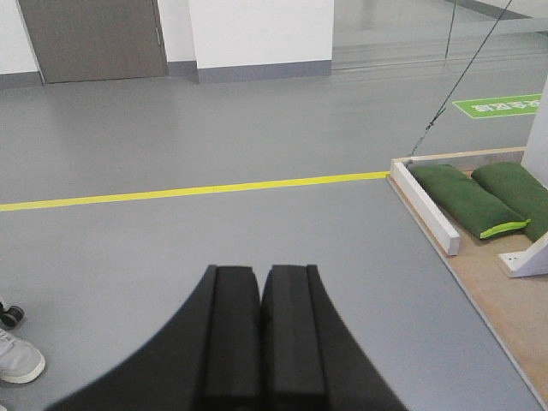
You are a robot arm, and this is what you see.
Looking through the camera, the white brace located at (529, 257) is about 126 centimetres away.
The shoe located at (16, 358) lies at a distance from the white brace located at (529, 257) of about 145 centimetres.
A straight line from the spot at pixel (293, 287) to the spot at pixel (237, 332) would be 2 centimetres long.
